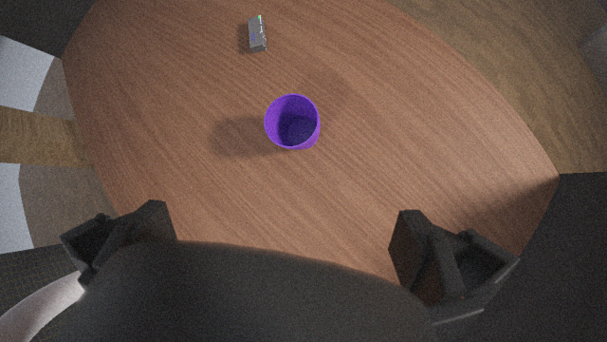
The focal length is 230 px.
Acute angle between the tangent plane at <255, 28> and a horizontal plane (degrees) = 0°
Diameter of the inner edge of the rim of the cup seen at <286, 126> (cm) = 6.3cm
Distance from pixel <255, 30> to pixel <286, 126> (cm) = 19.1cm
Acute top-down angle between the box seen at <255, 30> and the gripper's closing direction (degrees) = 79°
